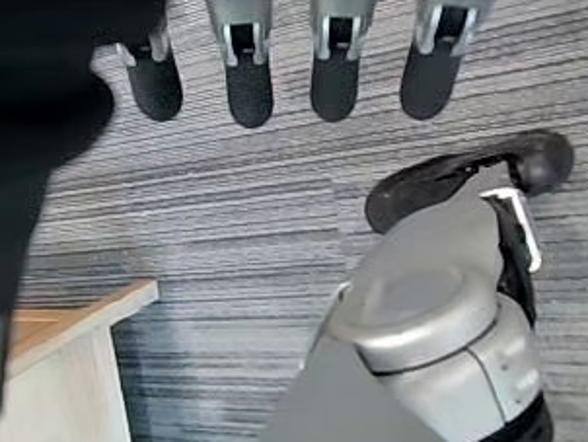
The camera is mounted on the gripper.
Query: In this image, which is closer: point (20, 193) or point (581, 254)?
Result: Point (20, 193).
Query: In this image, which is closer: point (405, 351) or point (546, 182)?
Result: Point (405, 351).
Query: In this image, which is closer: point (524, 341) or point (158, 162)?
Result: Point (524, 341).
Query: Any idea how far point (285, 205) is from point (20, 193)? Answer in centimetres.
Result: 61.9 centimeters.
